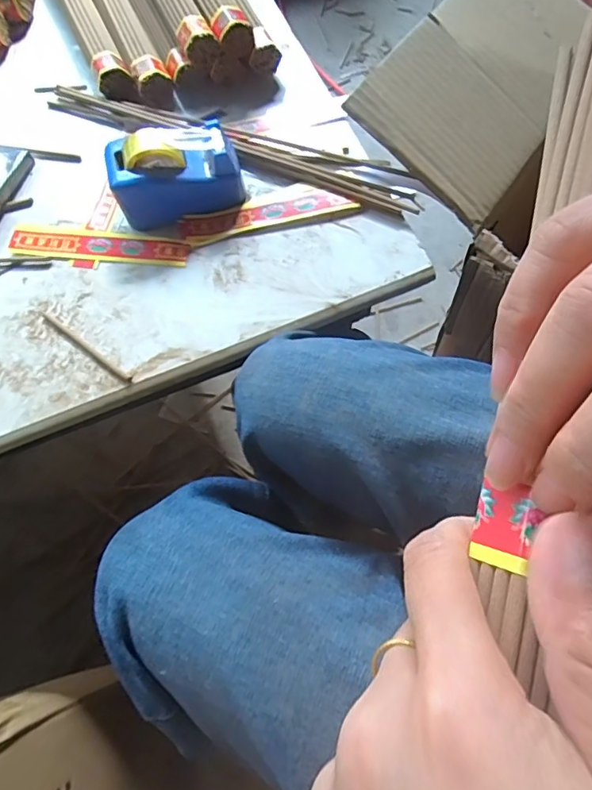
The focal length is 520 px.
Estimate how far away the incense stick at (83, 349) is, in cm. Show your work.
Endpoints: (41, 314), (131, 383)
True span ≈ 8.6 cm
Span in the image = √((131 − 41)² + (383 − 314)²) = 113 px
Distance from the camera = focal length × true span / span in the image = 520 × 8.6 / 113 = 39.6 cm
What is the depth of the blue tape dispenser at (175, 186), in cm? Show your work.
Endpoints: (111, 192), (237, 155)
True span ≈ 10.6 cm
Span in the image = √((237 − 111)² + (192 − 155)²) = 131 px
Distance from the camera = focal length × true span / span in the image = 520 × 10.6 / 131 = 42.1 cm
